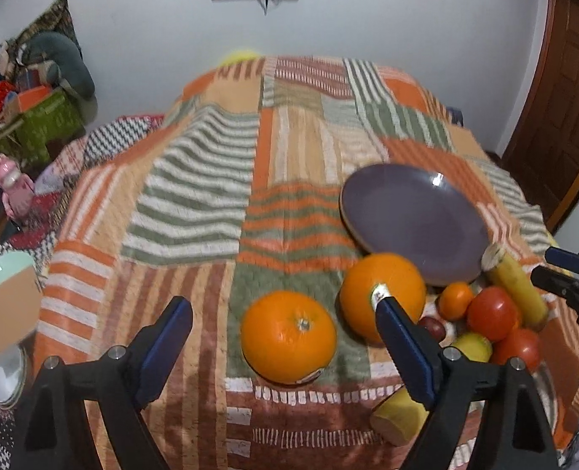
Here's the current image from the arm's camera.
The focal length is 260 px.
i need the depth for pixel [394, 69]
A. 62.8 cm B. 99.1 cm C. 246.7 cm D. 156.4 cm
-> A
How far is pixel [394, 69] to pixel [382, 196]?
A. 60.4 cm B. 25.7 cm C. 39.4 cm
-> A
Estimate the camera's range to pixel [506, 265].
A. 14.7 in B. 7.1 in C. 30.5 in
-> B
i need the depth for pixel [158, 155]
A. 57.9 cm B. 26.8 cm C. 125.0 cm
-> B
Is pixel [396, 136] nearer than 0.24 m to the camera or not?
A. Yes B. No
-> B
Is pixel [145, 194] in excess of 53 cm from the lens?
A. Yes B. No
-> B
